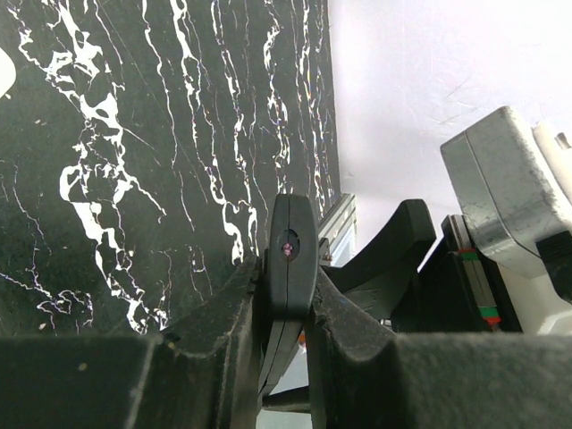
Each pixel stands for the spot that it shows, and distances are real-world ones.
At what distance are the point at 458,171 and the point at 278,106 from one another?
0.38 meters

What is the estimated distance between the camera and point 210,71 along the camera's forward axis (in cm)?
34.3

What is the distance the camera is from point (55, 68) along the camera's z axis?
0.21 metres

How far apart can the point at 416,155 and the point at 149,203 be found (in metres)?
0.57

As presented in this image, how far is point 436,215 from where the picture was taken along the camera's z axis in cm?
76.2

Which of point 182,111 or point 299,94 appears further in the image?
point 299,94

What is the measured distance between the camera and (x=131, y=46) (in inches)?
10.26

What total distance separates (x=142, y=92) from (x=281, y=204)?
0.674 ft

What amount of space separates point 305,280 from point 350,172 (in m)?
0.72

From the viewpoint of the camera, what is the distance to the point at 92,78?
234mm

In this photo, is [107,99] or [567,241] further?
[107,99]

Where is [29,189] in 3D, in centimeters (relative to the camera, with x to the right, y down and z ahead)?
(-13.5, -1.3, 20.3)

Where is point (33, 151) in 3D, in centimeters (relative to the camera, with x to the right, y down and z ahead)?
(-13.3, -3.3, 20.4)

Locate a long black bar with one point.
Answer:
(291,255)

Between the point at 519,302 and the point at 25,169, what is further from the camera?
the point at 25,169

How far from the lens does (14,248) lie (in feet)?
0.65

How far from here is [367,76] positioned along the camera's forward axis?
70.8cm

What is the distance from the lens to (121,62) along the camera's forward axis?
0.25 m
